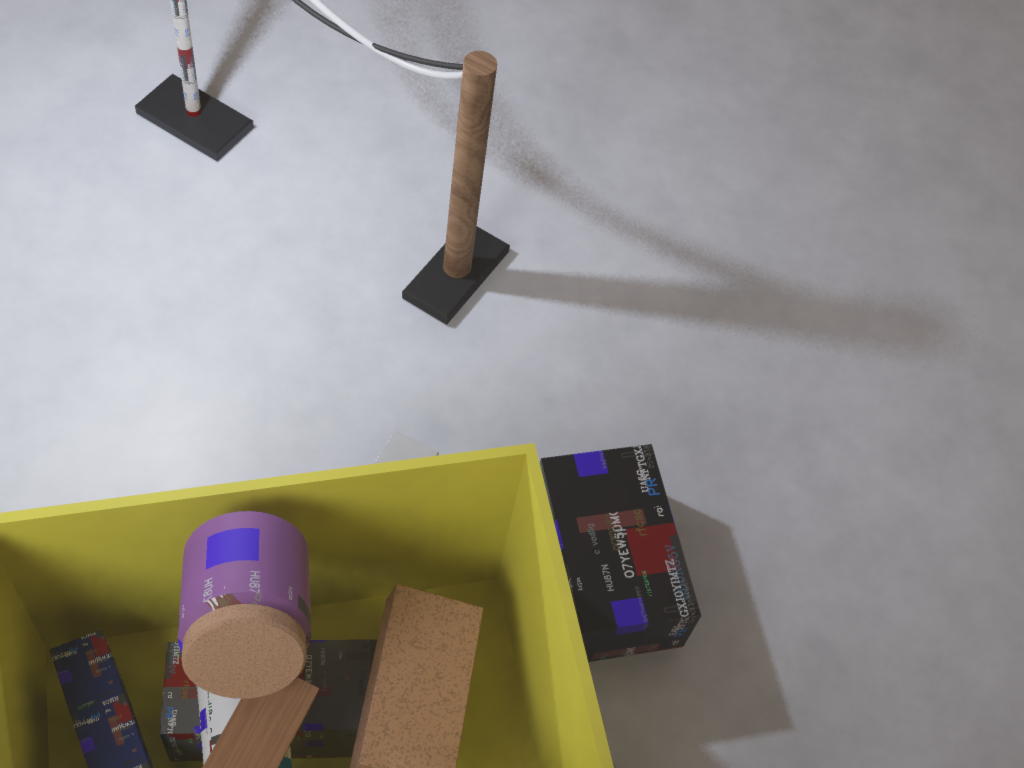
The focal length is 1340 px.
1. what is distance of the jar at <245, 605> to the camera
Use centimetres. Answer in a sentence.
The picture puts the jar at <245, 605> at a depth of 82.5 cm.
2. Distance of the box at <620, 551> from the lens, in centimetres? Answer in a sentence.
From the lens, the box at <620, 551> is about 107.6 cm away.
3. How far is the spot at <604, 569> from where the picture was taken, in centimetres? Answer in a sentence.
Along the camera's viewing axis, the spot at <604, 569> is 106.7 cm out.
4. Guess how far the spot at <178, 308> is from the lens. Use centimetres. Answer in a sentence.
Along the camera's viewing axis, the spot at <178, 308> is 123.9 cm out.
